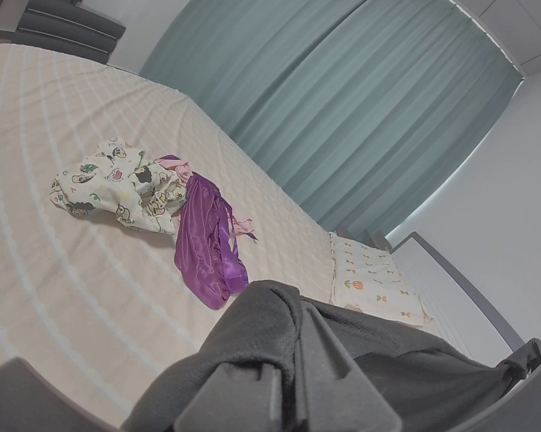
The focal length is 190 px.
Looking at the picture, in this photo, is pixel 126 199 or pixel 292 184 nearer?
pixel 126 199

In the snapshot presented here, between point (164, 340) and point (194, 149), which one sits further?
point (194, 149)

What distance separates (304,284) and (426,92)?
68.60 inches

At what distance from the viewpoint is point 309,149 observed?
5.013 feet

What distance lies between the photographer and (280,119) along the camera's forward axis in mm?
1530

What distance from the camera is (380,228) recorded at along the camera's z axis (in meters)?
1.546

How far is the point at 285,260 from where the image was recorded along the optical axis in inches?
27.48

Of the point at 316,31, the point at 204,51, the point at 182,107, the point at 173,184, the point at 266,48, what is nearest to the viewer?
the point at 173,184

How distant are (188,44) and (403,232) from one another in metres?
2.772

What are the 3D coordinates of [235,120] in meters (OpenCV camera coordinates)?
(-0.328, -0.862, 1.645)

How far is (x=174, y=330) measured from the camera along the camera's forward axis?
0.293m

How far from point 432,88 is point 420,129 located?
0.389m

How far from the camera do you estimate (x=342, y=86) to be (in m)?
1.308

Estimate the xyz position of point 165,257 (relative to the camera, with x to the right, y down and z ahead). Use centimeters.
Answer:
(-22.4, 8.9, 38.7)

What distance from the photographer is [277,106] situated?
1.508 m

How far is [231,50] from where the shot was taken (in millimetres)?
1480

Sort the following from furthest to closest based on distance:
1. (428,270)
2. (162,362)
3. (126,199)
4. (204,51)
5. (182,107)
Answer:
(204,51) > (182,107) > (428,270) > (126,199) > (162,362)

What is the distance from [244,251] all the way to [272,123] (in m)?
1.329

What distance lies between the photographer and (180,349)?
0.906 ft

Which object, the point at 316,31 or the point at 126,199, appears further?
the point at 316,31

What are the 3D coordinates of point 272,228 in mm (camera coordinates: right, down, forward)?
(9, 53, 811)

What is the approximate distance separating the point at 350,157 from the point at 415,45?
1192mm

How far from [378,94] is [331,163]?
0.706 m
